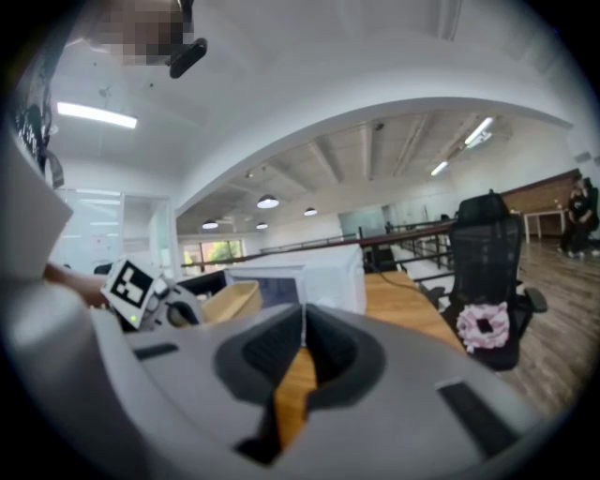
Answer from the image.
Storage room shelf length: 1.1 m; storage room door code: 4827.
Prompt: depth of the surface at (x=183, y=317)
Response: Approx. 20 cm

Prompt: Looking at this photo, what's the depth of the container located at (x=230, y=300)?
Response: Approx. 30 cm

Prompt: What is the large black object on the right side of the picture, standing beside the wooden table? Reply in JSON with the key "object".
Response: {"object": "office chair"}

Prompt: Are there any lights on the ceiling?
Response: Yes, there are lights on the ceiling.

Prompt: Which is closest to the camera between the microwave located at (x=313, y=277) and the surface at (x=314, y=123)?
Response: The microwave located at (x=313, y=277)

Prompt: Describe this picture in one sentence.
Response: A fisheye view over a grey gripper with dark jaws shows a bright indoor space with a wooden table, a white boxy appliance, an office chair and people at the edges.

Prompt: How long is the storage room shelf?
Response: 1.1 m

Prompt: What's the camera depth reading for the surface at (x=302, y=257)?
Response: Approx. 41 cm

